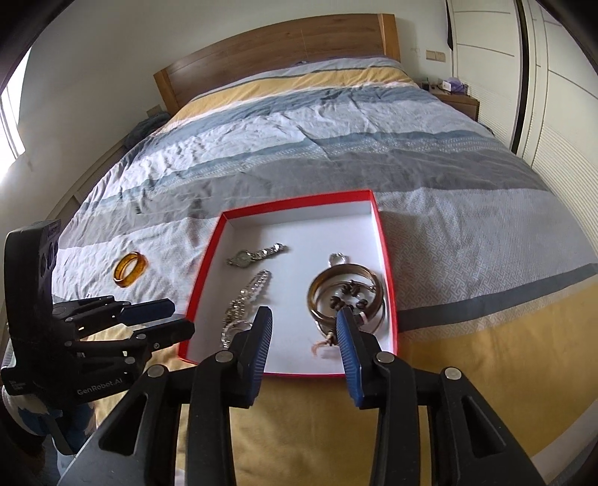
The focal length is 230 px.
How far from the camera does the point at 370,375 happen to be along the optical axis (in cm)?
7.1

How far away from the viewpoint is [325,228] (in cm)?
29.0

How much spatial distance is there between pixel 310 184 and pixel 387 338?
0.878ft

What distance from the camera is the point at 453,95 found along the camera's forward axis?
1.004 meters

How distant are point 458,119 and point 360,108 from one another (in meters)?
0.321

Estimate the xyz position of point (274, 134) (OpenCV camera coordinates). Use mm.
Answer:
(-81, -329, 569)

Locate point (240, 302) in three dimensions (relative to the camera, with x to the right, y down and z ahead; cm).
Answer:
(-7.2, 5.4, 25.2)

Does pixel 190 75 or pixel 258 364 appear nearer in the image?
pixel 258 364

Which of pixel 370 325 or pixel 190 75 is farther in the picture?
pixel 190 75

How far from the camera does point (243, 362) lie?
0.247 feet

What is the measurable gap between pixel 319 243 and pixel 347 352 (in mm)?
198

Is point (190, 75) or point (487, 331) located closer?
point (487, 331)

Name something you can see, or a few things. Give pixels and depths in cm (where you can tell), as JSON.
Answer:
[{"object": "window", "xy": [9, 112]}, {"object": "nightstand", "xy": [458, 99], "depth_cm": 100.5}, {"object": "wooden headboard", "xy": [277, 49]}, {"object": "amber bangle", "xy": [130, 269]}, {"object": "striped bedspread", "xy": [336, 123], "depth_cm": 54.4}, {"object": "silver chain", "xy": [245, 295]}]

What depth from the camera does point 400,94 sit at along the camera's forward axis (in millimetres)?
724

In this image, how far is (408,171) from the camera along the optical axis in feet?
1.117

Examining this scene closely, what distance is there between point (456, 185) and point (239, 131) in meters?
0.665

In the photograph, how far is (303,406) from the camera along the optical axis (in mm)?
168

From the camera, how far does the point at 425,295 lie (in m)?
0.210
